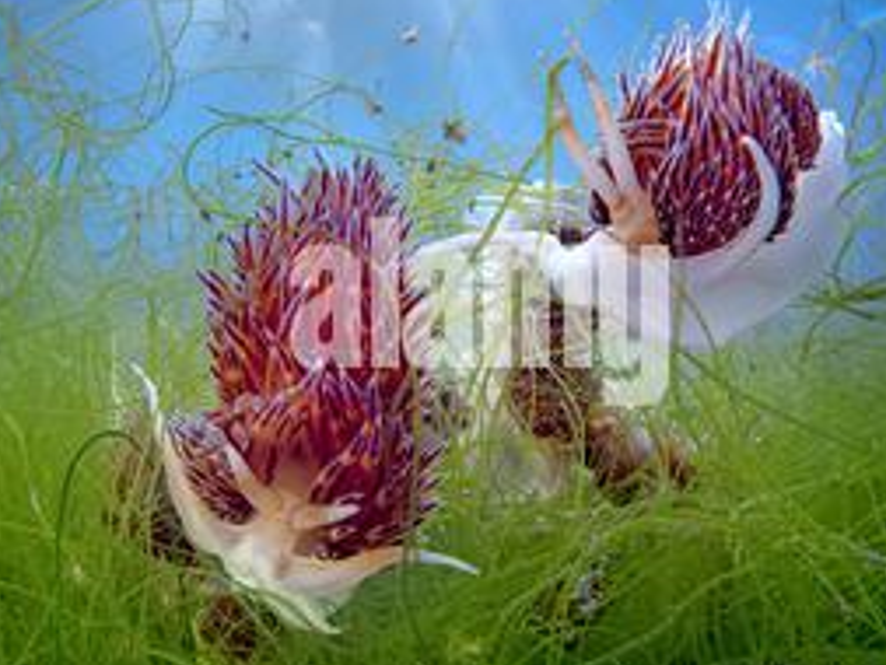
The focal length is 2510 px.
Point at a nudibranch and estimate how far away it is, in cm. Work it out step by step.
Location: (309, 404)
Endpoints: (292, 624), (330, 169)
Size in the image = √((330 − 292)² + (624 − 169)²) = 457 px
Real size ≈ 2.5 cm
Distance from the camera = focal length × real size / size in the image = 2510 × 2.5 / 457 = 13.7 cm
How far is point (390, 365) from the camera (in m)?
0.14
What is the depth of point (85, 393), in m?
0.16
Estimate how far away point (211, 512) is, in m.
0.14
